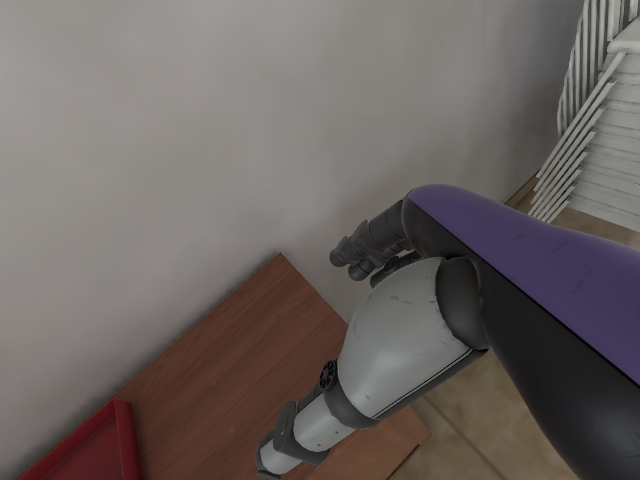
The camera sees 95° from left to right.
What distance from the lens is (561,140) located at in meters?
0.902

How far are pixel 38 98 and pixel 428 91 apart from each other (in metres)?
0.818

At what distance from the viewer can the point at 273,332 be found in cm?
62.3

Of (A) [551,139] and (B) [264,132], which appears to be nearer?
(B) [264,132]

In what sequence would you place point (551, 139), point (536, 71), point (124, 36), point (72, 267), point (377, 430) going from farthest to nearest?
1. point (551, 139)
2. point (536, 71)
3. point (377, 430)
4. point (72, 267)
5. point (124, 36)

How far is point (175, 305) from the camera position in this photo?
0.678 metres

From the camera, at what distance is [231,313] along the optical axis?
0.696 metres

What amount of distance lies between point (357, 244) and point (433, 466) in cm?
119.2

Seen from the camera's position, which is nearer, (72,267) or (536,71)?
(72,267)

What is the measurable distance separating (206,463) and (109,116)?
594 millimetres

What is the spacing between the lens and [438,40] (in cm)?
73.8

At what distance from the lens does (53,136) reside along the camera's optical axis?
423mm

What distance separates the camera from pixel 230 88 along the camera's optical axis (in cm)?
52.3

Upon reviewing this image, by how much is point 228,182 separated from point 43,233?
30.7 cm

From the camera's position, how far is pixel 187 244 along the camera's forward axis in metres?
0.621

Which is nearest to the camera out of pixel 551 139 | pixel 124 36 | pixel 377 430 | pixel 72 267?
pixel 124 36

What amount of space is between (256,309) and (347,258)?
1.387 feet

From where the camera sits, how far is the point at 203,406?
0.581m

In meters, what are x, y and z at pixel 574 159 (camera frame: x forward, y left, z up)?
(0.919, -0.794, 0.251)

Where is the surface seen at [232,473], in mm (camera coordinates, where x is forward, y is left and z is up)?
(490, 145, -388)

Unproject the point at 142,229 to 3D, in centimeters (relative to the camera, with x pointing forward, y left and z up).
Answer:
(55.5, 33.4, 2.0)

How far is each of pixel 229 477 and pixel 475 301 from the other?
1.862 feet

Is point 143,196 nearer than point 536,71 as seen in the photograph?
Yes
